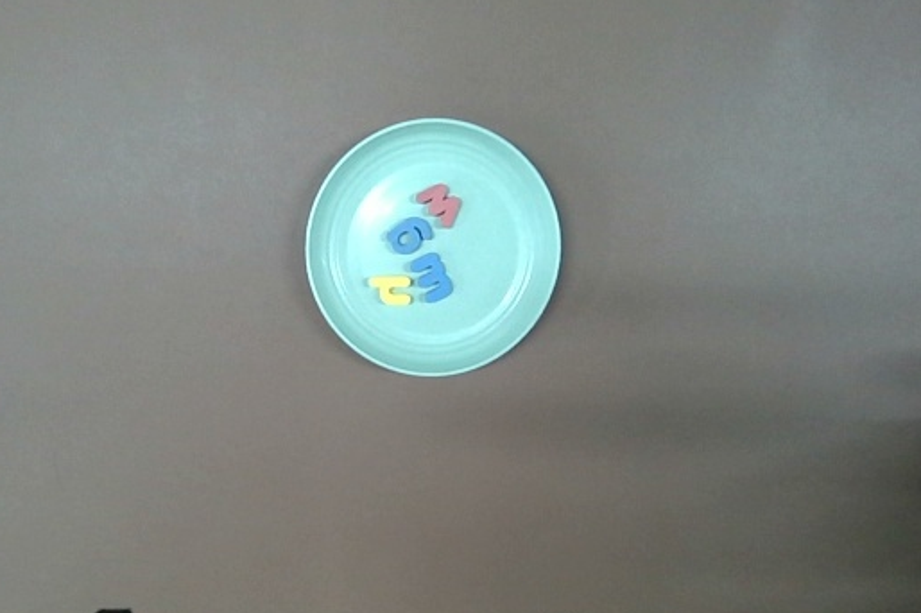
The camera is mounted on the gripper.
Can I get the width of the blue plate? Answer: roughly 19.9 centimeters
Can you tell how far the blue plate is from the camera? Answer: roughly 56.0 centimeters
